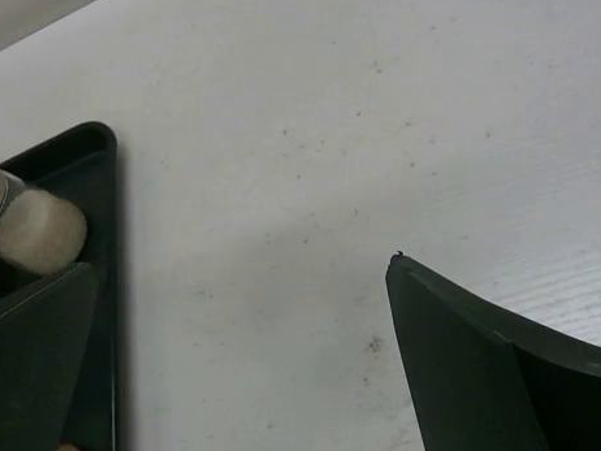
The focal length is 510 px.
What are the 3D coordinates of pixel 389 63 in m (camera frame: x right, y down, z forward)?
(0.060, -0.111, 0.351)

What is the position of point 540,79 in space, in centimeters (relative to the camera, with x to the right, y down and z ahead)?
(14.0, -8.5, 30.6)

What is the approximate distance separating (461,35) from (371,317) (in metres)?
0.195

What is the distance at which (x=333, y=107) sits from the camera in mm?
352

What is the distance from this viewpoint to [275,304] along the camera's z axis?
0.307 meters

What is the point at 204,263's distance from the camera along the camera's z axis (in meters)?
0.337

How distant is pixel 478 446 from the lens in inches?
3.65

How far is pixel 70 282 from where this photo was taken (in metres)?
0.126

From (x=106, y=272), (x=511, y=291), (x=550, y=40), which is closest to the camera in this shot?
(x=511, y=291)

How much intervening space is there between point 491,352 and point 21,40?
0.632m

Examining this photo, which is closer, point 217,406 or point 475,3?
point 217,406

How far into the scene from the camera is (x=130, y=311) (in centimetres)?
34.2

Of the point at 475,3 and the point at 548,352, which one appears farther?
the point at 475,3

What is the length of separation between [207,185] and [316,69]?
116mm

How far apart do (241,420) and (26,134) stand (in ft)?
1.176

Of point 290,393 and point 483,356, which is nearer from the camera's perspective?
point 483,356

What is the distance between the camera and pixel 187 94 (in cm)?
41.2

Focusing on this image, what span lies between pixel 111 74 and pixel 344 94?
0.786ft

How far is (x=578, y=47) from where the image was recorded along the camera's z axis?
0.306 m

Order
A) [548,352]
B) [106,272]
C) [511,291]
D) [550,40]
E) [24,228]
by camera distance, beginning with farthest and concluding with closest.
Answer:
[106,272] → [24,228] → [550,40] → [511,291] → [548,352]

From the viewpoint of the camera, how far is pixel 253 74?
39.4 cm

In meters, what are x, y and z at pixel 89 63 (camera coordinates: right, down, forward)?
(-0.209, -0.161, 0.484)

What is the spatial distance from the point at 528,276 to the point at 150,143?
0.288 m
